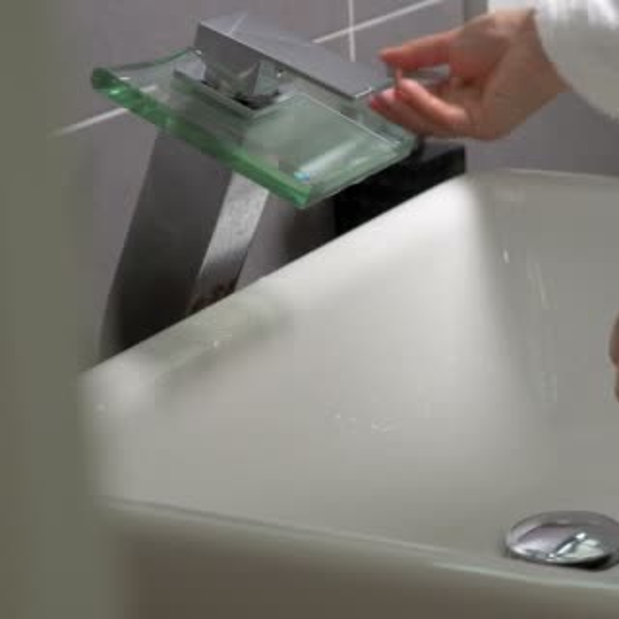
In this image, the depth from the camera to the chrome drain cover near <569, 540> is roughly 140 centimeters.
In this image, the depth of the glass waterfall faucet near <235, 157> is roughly 133 centimeters.
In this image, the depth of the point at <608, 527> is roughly 142 centimeters.
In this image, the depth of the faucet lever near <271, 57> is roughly 137 centimeters.
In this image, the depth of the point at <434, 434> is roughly 147 centimeters.
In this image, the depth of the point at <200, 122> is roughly 134 centimeters.
